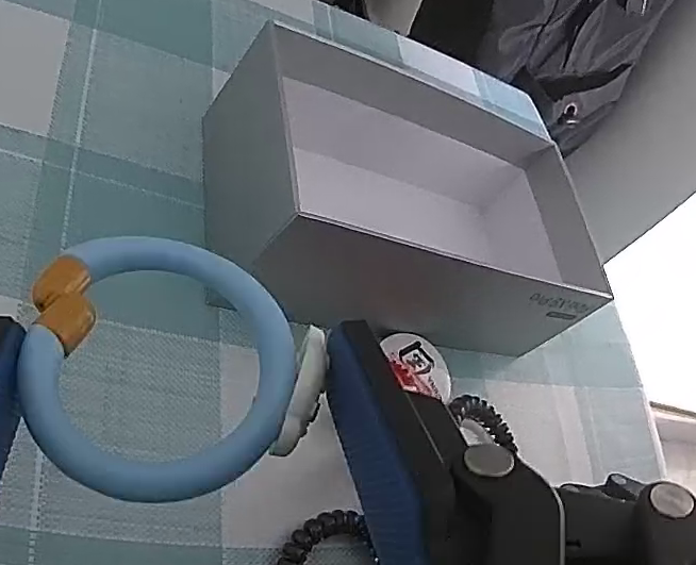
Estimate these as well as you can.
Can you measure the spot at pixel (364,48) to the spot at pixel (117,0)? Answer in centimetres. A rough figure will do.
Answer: Close to 17 cm.
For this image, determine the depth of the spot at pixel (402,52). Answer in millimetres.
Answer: Maybe 429 mm.
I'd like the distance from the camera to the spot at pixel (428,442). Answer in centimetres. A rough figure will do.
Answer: It's roughly 9 cm from the lens.
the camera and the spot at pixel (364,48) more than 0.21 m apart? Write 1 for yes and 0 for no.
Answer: 1
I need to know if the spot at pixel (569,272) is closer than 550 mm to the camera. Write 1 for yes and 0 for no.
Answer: 1
